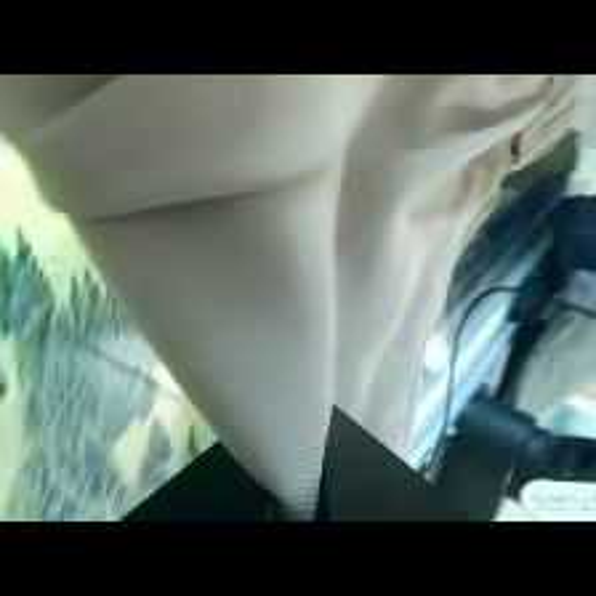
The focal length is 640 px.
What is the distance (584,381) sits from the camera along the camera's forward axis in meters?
0.84

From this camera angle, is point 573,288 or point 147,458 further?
point 573,288

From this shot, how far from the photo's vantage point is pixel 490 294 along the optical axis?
2.315ft

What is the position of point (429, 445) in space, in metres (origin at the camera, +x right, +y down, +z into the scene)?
(0.160, 0.145, 0.675)

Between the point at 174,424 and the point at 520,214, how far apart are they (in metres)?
0.56

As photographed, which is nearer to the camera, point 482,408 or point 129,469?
point 129,469

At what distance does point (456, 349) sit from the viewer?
658 mm

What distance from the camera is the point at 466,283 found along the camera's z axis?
0.62 metres

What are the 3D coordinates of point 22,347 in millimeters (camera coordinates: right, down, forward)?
(-73, 11, 182)

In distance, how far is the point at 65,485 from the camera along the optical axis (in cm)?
21.7

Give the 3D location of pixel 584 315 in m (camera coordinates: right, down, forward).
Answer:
(0.388, 0.008, 0.809)

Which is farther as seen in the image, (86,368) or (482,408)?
(482,408)

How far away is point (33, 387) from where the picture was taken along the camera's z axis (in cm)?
19.0

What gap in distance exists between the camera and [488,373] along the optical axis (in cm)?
75.6

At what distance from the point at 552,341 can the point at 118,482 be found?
715mm

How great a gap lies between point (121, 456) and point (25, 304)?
0.08 meters

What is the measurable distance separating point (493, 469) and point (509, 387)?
0.671ft

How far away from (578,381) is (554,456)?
0.20m

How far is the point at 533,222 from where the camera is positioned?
76.6cm

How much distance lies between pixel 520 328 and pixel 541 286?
6.3 centimetres

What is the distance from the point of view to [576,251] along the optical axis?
83.0cm
